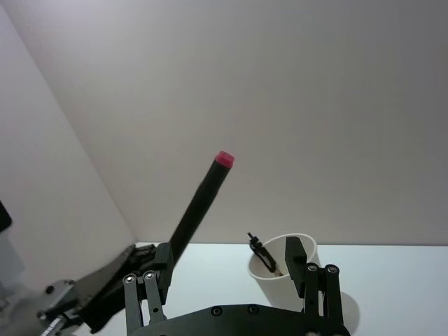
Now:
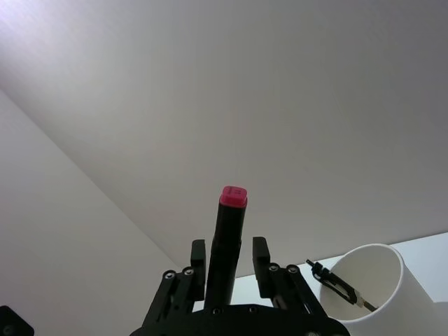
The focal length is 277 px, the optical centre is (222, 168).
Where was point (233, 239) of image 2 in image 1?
[212, 184]
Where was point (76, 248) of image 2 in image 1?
[34, 171]
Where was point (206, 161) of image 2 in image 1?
[185, 128]
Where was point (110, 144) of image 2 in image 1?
[98, 83]
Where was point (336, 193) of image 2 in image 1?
[285, 189]
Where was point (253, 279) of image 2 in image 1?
[191, 244]
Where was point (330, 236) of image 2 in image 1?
[268, 224]
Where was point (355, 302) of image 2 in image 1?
[274, 271]
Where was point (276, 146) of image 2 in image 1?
[251, 136]
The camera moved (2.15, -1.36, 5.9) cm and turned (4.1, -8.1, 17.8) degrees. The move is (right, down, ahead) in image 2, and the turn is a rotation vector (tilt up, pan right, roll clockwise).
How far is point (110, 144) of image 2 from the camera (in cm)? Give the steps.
Same point in image 1: (98, 83)
Lens distortion: small
Without the rotation = (98, 83) rotated by (-4.1, 8.1, -17.8) degrees = (128, 141)
Disparity in x = 128 - 110 = 18 px
Pixels from centre = 128 - 222 = -94 px
Depth = (focal length × move right - pixels from centre × move ahead) / disparity = (277 × 2.15 - (-94) × 5.9) / 18 = (595.55 - (-554.6)) / 18 = 1150.15 / 18 = 63.9 cm
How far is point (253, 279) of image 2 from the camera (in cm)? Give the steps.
Same point in image 1: (191, 244)
Lens distortion: small
Without the rotation = (191, 244) rotated by (-4.1, 8.1, -17.8) degrees = (258, 265)
Disparity in y = 265 - 279 = -14 px
Pixels from centre = 265 - 168 = 97 px
Depth = (focal length × move down - pixels from centre × move ahead) / disparity = (277 × (-1.36) - 97 × 5.9) / (-14) = (-376.72 - 572.3) / (-14) = -949.02 / (-14) = 67.8 cm
